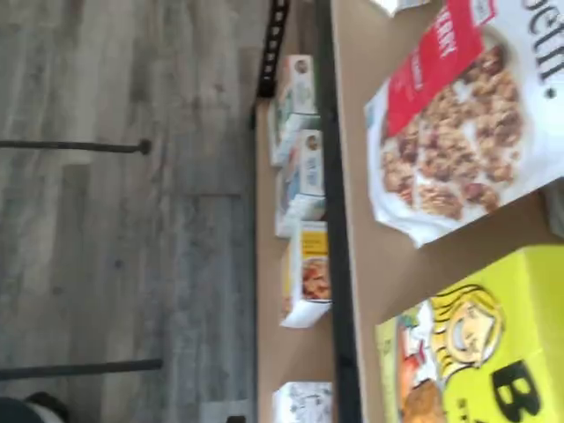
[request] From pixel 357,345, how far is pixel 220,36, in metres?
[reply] approx. 1.140 m
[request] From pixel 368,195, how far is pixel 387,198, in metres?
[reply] approx. 0.028 m
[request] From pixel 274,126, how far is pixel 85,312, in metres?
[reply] approx. 0.510 m
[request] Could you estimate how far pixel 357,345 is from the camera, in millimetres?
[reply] approx. 338 mm
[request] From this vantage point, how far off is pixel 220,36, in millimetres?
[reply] approx. 1321 mm
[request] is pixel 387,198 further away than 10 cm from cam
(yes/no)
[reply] yes
